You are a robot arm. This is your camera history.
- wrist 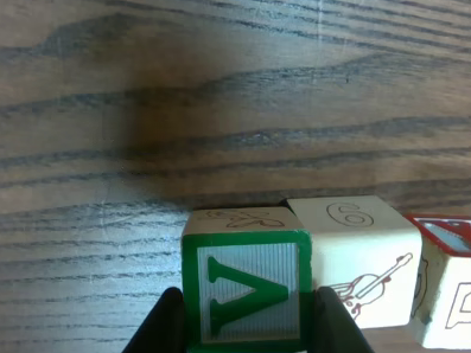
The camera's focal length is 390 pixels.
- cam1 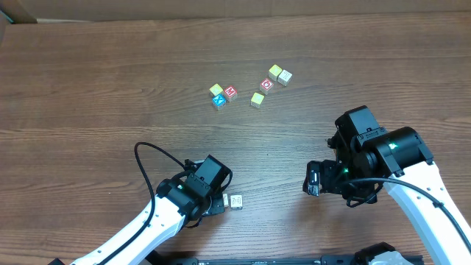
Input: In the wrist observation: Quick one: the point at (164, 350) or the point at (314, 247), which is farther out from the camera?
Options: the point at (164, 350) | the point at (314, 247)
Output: the point at (314, 247)
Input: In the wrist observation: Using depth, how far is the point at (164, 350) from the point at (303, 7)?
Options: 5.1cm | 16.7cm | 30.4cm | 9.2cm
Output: 9.2cm
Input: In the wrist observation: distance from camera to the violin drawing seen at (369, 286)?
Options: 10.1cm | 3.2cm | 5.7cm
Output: 10.1cm
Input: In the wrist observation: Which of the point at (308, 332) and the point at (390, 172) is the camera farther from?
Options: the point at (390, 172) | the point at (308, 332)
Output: the point at (390, 172)
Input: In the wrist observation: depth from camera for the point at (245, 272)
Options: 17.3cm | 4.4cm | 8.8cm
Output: 8.8cm
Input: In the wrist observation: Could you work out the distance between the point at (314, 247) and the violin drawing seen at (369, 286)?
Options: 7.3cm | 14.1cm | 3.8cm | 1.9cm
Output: 1.9cm
